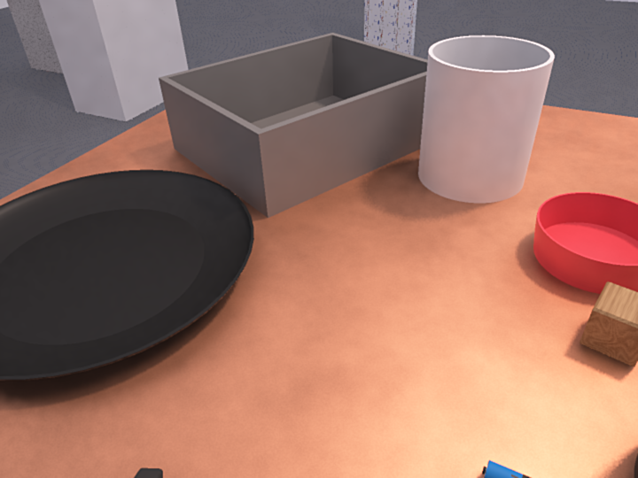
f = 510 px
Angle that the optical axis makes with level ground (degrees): 36
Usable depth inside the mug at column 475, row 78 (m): 0.105
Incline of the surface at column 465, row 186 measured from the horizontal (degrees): 90
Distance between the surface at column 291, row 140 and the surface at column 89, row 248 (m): 0.177
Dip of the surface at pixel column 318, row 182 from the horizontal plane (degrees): 90
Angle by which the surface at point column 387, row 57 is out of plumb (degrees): 0
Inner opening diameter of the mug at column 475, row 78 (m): 0.089
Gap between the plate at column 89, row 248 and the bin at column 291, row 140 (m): 0.015
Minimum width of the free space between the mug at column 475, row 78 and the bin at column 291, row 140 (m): 0.020
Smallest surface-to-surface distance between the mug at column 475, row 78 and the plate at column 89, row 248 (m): 0.161
